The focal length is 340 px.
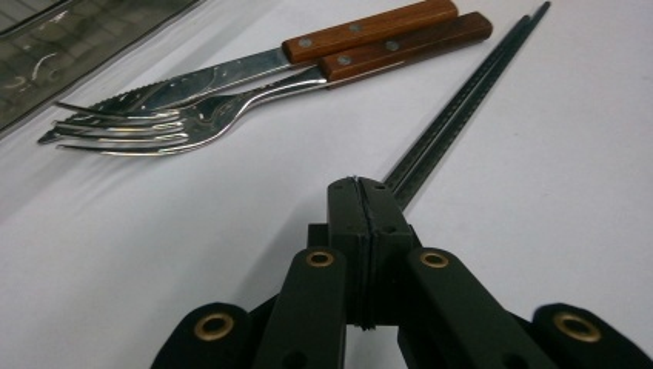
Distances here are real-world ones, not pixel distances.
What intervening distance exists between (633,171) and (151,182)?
20.3cm

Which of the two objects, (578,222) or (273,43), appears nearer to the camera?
(578,222)

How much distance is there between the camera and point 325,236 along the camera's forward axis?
8.4 centimetres

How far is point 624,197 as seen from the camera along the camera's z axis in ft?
0.459

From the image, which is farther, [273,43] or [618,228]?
[273,43]

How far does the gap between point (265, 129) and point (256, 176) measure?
0.022m

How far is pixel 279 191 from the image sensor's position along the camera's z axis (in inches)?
5.08

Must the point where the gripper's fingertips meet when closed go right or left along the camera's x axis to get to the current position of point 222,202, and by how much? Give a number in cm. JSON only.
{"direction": "left", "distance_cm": 4.8}

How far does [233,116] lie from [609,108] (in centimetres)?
18.1

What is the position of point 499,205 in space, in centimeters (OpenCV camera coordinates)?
(6.9, 0.8, 13.4)

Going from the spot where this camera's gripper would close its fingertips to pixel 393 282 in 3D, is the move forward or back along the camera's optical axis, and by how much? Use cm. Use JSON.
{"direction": "back", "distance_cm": 3.7}

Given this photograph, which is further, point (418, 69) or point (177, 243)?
point (418, 69)

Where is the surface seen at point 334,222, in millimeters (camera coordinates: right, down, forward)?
(2, 9, 81)

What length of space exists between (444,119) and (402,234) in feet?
0.311

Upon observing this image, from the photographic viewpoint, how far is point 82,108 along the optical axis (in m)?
0.134

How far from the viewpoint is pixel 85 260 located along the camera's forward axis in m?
0.111

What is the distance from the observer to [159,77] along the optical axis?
15.3cm

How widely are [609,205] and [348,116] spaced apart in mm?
115

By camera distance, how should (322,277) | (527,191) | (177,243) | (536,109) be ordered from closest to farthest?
(322,277) → (177,243) → (527,191) → (536,109)

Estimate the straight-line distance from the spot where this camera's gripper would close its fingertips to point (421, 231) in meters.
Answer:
0.030

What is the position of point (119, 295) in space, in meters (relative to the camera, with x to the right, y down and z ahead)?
(-0.066, 0.036, 0.106)

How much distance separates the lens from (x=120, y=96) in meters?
0.142

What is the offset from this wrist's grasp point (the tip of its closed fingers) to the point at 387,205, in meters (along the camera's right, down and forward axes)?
(0.006, -0.002, -0.026)

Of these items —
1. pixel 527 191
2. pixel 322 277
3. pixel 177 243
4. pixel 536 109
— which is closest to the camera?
pixel 322 277

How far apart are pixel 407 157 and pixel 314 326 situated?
10.1cm

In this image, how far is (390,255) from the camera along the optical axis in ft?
0.248

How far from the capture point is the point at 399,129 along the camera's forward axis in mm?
148
